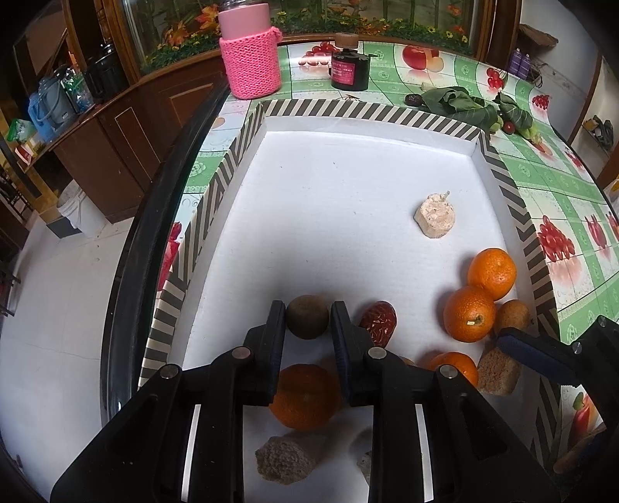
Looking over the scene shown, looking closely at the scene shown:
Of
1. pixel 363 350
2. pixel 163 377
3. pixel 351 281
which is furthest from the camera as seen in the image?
pixel 351 281

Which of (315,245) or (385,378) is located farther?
(315,245)

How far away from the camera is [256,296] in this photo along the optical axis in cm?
13.4

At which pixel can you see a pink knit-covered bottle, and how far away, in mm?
(251, 58), 226 mm

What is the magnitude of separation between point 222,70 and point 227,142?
904 millimetres

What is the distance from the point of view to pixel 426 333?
117mm

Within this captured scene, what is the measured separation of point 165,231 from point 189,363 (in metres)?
0.103

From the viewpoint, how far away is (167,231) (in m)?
0.164

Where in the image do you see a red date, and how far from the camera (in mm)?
(379, 322), 110 mm

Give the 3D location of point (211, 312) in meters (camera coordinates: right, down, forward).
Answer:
(-0.055, 0.035, 0.129)

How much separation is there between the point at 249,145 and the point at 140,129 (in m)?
1.141

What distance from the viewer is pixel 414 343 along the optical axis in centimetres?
11.5

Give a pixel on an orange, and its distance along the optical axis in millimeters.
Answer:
(303,396), 86 millimeters

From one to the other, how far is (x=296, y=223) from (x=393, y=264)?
0.068 m

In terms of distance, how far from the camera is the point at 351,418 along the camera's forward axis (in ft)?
0.319

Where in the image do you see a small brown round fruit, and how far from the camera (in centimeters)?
(307, 317), 11.0 centimeters

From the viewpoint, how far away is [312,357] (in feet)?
0.379

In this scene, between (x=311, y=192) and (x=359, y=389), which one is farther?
(x=311, y=192)

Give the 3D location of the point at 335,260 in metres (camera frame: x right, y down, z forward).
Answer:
(0.018, 0.005, 0.143)

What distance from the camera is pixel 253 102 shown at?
0.277 metres

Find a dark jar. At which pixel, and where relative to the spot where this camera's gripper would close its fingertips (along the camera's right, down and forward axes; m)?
(349, 69), offset (0.060, -0.286, 0.123)

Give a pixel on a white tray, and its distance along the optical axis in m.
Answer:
(348, 201), 0.166 m

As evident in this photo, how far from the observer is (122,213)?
44.68 inches
